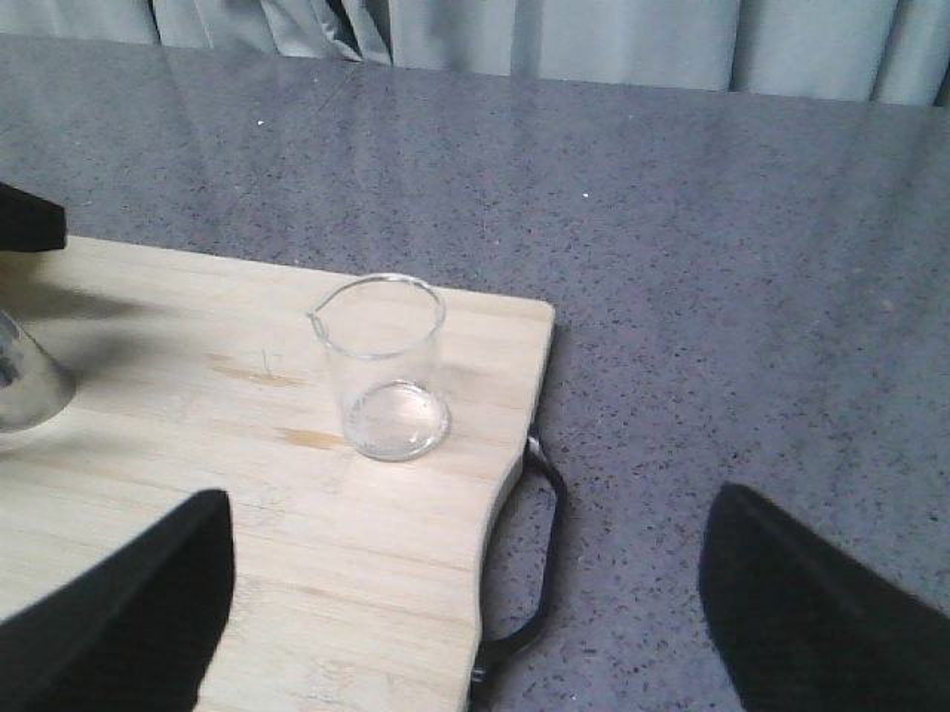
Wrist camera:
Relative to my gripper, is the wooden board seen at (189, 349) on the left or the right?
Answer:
left
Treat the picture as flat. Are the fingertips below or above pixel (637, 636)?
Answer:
above
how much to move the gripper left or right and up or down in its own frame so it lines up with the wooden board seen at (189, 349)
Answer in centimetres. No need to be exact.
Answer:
14 centimeters to the left / 6 centimeters down
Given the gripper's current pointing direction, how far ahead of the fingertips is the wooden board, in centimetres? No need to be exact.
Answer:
about 23 centimeters
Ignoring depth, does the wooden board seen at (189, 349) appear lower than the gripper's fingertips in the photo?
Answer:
no
